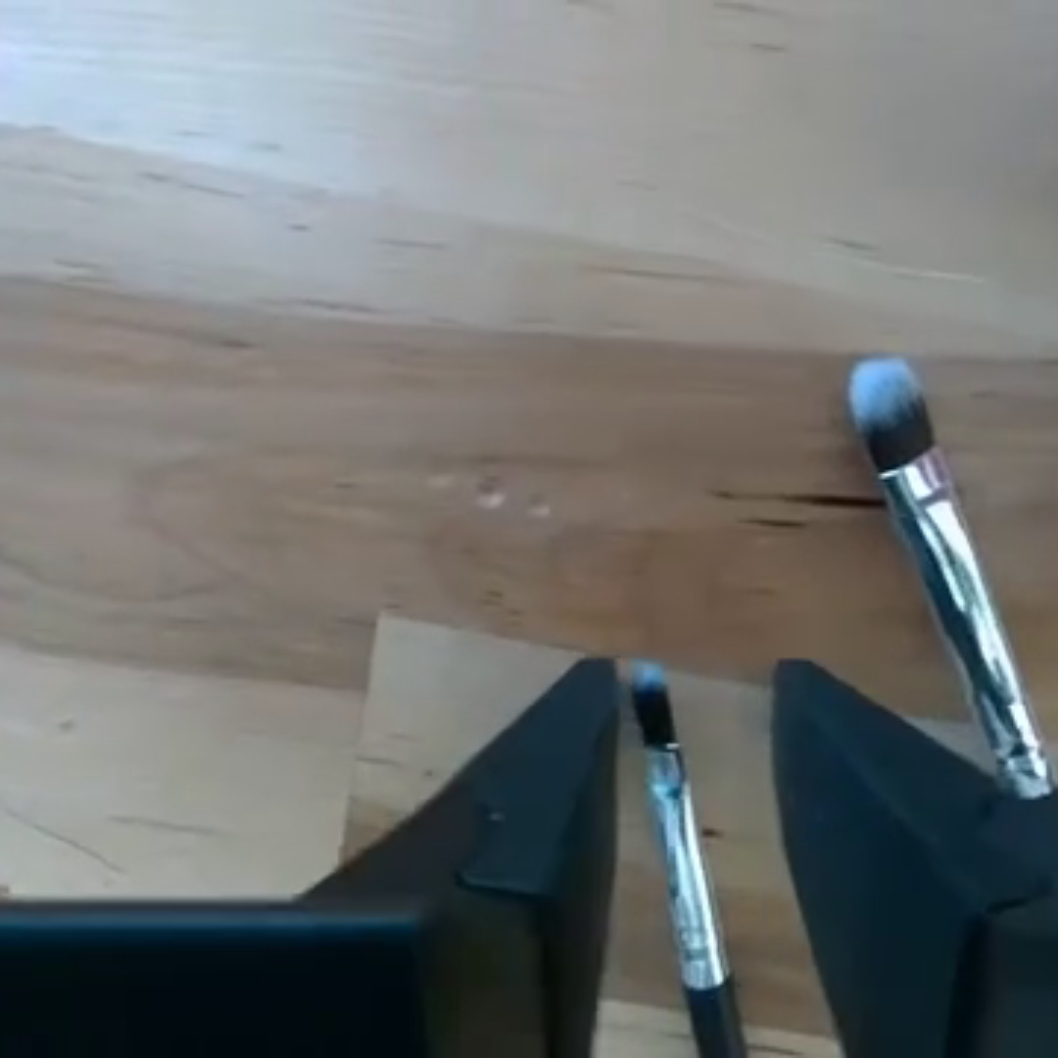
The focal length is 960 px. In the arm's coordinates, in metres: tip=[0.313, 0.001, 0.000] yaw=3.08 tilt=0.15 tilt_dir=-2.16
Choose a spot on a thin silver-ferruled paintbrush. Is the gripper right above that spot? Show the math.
Thin silver-ferruled paintbrush: at (674, 839)
Where the gripper would land: (690, 703)
Offset right in the picture ≈ -0.002 m
Offset up in the picture ≈ -0.016 m
Picture right, in the arm's axes = (cos(yaw), sin(yaw)) = (cos(3.08), sin(3.08)) = (-0.998, 0.062)
Picture up, in the arm's axes = (-sin(yaw), cos(yaw)) = (-0.062, -0.998)
Move = offset right * picture right + offset up * picture up = -0.002 * (-0.998, 0.062) + (-0.016) * (-0.062, -0.998) = (0.003, 0.016) m
Target = tip + move = (0.313, 0.001) + (0.003, 0.016) = (0.316, 0.017) m
Length of the move = sqrt(0.003^2 + 0.016^2) = 0.016 m
Lined up (within 0.02 m)? 0.016 < 0.02, so yes
